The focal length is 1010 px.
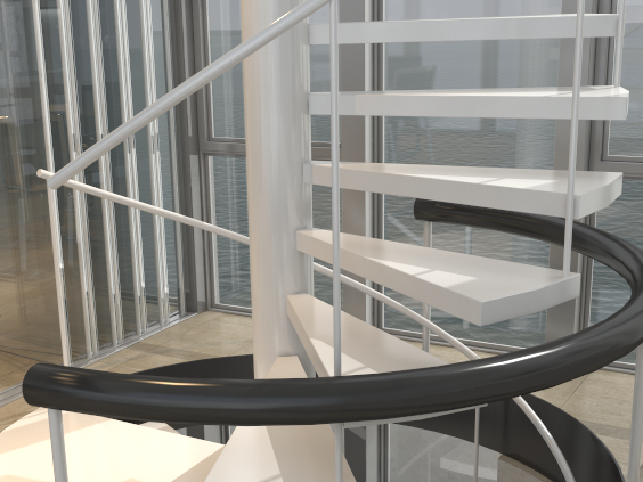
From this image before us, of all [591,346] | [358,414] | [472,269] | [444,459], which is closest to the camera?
[358,414]

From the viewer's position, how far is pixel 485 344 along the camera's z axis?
4.38 meters

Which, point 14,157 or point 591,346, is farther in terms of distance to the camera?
point 14,157

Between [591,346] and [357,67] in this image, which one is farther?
[357,67]

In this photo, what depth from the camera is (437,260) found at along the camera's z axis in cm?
268

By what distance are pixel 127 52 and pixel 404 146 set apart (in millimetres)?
1256

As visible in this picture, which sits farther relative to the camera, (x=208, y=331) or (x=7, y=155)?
(x=208, y=331)

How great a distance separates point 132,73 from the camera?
178 inches

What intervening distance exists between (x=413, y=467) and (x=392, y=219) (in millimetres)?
1210

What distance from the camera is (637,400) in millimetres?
2726

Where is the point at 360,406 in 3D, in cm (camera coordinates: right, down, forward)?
(8, 34, 210)

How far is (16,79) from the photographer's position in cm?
401

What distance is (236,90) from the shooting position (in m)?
4.71

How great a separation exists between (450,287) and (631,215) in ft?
5.93

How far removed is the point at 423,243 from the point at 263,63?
1673mm

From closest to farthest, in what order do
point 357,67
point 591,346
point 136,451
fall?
point 591,346, point 136,451, point 357,67

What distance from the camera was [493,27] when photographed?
9.80 feet

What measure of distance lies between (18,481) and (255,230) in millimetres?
1127

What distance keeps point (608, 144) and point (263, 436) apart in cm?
208

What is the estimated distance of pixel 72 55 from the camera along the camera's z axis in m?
4.07

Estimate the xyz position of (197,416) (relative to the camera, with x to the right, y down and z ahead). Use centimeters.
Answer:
(-26, 37, 209)

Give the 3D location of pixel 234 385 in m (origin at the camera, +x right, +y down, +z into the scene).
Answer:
(-0.18, 0.30, 2.10)

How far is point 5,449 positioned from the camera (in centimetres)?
343
